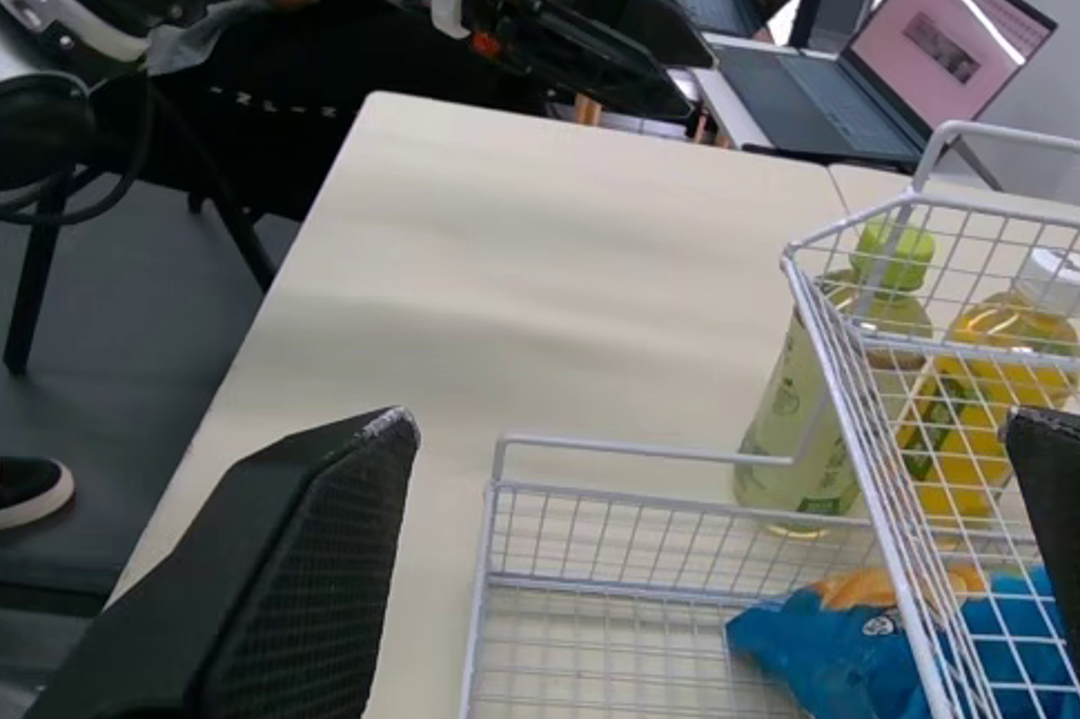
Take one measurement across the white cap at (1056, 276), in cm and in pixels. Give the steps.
Real size ≈ 2.5 cm
Endpoints: (1040, 308), (1068, 253)
Size in pixels = √((1068 − 1040)² + (308 − 253)²) = 62 px
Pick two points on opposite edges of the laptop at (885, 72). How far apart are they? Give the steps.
Real size ≈ 34.3 cm
Endpoints: (765, 132), (1026, 2)
Size in pixels = √((1026 − 765)² + (132 − 2)²) = 292 px
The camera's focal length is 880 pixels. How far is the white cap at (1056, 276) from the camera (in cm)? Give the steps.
Depth = focal length × real size ÷ size in pixels = 880 × 2.5 ÷ 62 = 35.5 cm
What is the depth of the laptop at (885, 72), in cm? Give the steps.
Depth = focal length × real size ÷ size in pixels = 880 × 34.3 ÷ 292 = 103.4 cm
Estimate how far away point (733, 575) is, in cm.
37.5
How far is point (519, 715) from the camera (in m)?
0.309
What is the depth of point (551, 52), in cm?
36.5
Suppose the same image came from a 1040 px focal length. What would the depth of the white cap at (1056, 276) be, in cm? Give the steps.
Depth = focal length × real size ÷ size in pixels = 1040 × 2.5 ÷ 62 = 41.9 cm
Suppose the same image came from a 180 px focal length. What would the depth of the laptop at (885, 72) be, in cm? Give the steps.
Depth = focal length × real size ÷ size in pixels = 180 × 34.3 ÷ 292 = 21.1 cm
